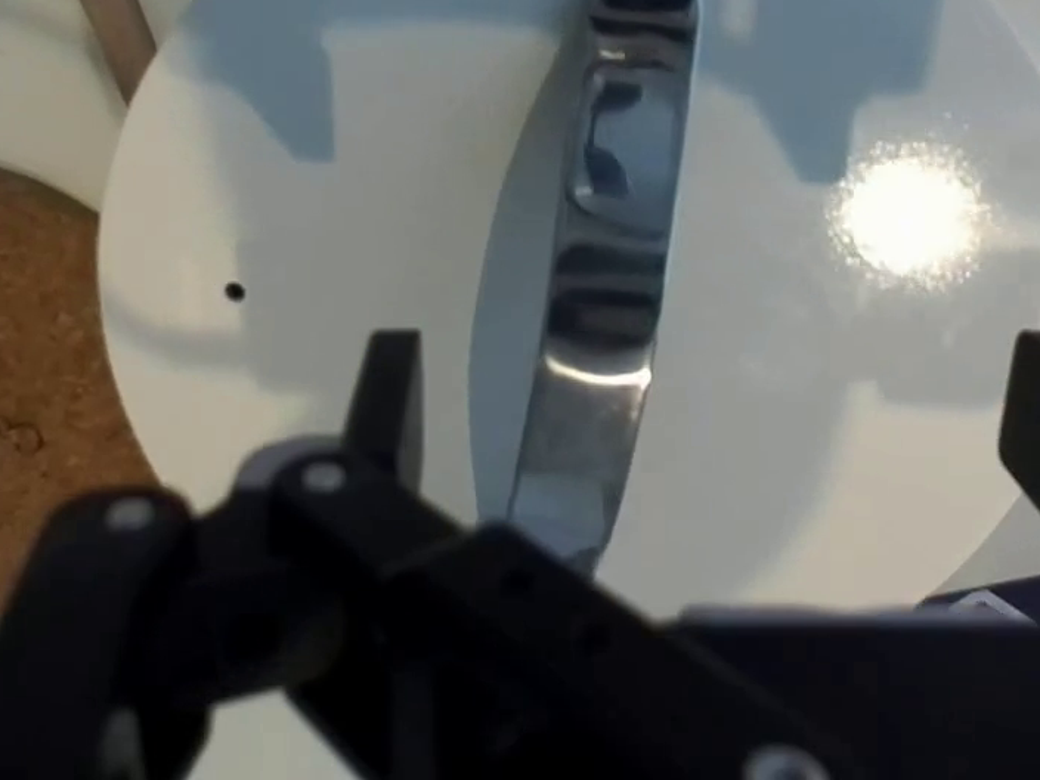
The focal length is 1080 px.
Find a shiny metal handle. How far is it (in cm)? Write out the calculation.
Pixel: (640, 6)
Edge pixels: (552, 254), (666, 271)
Size in the image = √((666 − 552)² + (271 − 254)²) = 115 px
Physical size ≈ 2.1 cm
Depth = focal length × physical size ÷ size in the image = 1080 × 2.1 ÷ 115 = 19.7 cm
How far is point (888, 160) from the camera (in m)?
0.21
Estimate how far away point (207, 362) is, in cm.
23.7
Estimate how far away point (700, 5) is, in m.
0.20
